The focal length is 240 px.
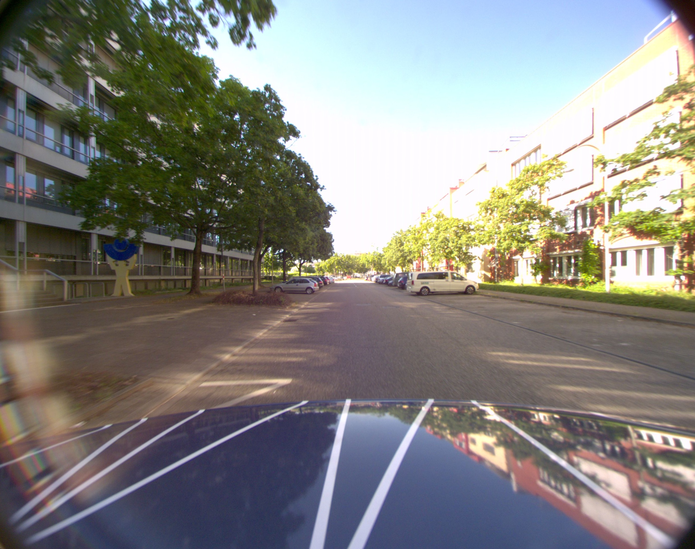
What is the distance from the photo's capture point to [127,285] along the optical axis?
577 inches

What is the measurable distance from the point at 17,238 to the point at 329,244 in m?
28.8

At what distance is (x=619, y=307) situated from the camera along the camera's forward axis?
10774 millimetres

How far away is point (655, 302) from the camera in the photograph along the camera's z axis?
32.5 ft

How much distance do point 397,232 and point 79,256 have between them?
51665mm

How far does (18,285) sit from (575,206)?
36616 mm

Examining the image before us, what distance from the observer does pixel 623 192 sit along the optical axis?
1032 cm

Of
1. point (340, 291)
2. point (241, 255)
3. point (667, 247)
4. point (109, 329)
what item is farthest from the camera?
point (241, 255)

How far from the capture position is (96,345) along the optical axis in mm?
5504

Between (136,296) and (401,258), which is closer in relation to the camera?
(136,296)

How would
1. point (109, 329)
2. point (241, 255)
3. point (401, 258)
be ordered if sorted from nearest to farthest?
point (109, 329) → point (241, 255) → point (401, 258)

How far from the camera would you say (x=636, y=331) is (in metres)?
6.96

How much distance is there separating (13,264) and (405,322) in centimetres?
2129

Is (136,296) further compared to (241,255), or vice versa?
(241,255)

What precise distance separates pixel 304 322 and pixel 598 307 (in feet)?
42.2

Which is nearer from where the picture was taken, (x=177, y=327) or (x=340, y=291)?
(x=177, y=327)

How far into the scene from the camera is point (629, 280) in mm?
15443

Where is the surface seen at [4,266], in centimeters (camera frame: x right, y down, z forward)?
(-1586, -50, 1123)

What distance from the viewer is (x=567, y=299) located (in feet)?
44.8

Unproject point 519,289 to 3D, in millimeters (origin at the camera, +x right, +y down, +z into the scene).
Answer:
(12371, 915, 17656)

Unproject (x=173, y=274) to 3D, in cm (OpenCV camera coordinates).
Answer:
(-1750, -27, 2433)

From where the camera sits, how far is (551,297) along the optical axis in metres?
14.6

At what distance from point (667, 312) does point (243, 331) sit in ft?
50.8
